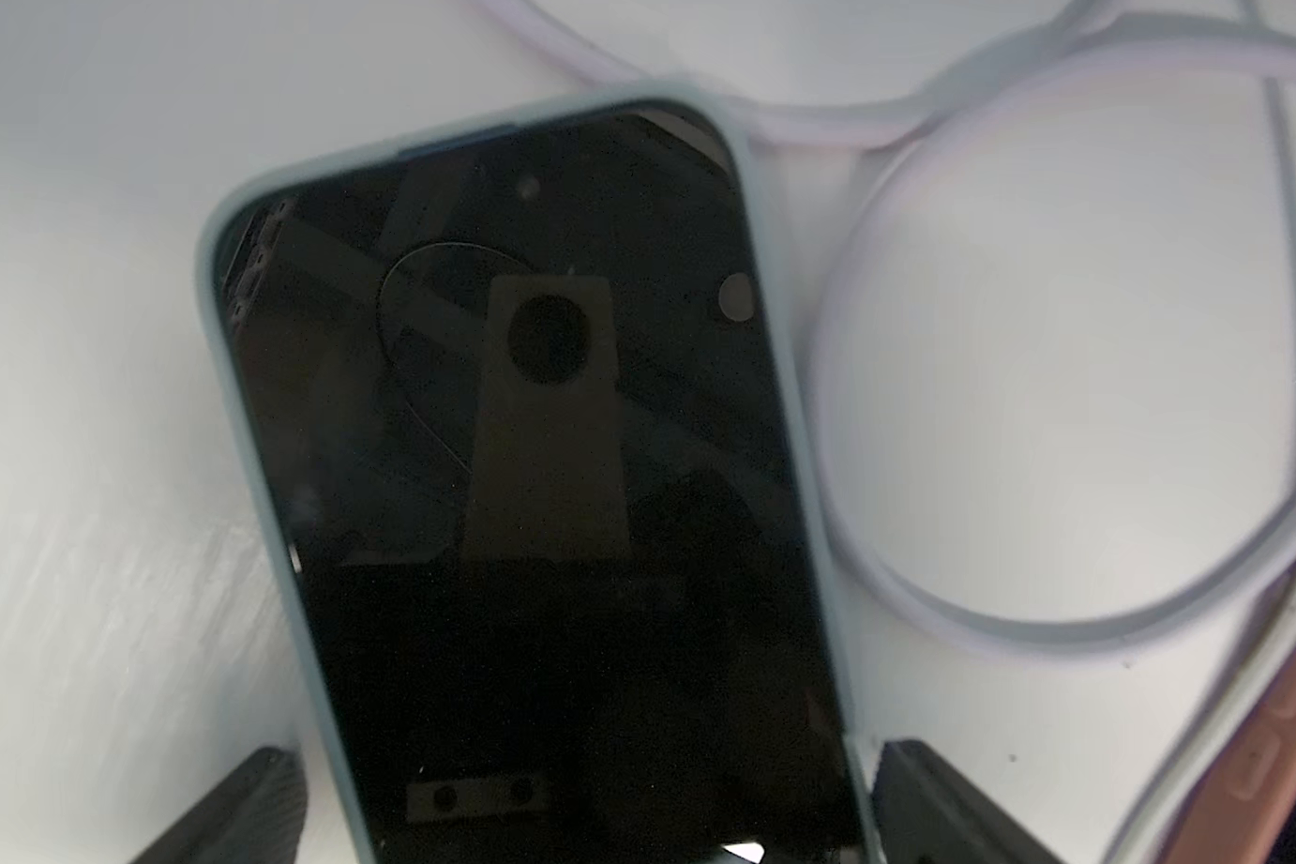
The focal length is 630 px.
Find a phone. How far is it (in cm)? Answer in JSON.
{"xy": [555, 624], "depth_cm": 9.0}
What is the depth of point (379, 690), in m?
0.09
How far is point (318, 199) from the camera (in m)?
0.09
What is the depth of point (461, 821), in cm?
8.9
